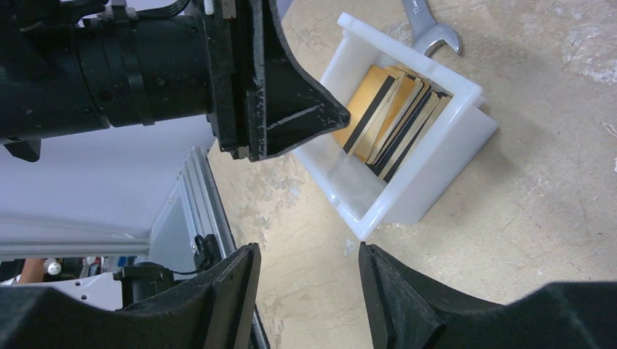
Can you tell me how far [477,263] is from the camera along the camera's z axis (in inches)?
9.12

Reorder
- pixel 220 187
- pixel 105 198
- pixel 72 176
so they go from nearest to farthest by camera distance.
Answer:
pixel 220 187, pixel 72 176, pixel 105 198

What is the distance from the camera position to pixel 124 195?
0.667 meters

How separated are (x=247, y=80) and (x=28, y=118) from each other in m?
0.102

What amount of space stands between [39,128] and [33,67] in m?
0.029

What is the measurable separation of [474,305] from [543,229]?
21.0cm

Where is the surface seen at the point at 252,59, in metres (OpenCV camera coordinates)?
(-0.032, -0.062, 0.162)

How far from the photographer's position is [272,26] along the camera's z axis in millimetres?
160

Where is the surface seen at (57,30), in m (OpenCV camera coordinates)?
(-0.114, -0.066, 0.139)

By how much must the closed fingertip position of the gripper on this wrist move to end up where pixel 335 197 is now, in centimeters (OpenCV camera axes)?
(1.8, -1.3, 8.6)

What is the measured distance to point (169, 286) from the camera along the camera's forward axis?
41.0 centimetres

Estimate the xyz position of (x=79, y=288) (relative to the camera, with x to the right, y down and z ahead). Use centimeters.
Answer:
(-26.3, 12.2, 34.9)

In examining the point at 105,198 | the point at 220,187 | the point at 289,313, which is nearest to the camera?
the point at 289,313

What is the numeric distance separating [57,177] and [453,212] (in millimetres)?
669

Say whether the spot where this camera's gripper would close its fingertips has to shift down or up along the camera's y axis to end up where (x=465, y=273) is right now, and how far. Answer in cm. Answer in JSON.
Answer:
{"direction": "down", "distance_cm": 4.5}

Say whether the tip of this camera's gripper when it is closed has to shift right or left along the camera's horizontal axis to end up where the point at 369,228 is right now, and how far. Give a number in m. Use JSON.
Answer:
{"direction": "right", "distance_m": 0.039}

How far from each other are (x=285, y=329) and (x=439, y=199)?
24.3cm

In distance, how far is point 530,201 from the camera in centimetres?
21.3

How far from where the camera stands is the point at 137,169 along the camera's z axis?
629 mm

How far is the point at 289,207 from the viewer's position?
0.401m

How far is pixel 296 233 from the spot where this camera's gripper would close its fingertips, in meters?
0.240

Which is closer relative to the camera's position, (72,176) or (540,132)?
(540,132)

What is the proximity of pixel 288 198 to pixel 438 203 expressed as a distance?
0.197m

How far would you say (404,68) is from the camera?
0.288 meters

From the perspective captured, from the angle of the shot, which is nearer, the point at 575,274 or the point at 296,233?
the point at 575,274

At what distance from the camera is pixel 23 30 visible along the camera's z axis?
0.131 meters
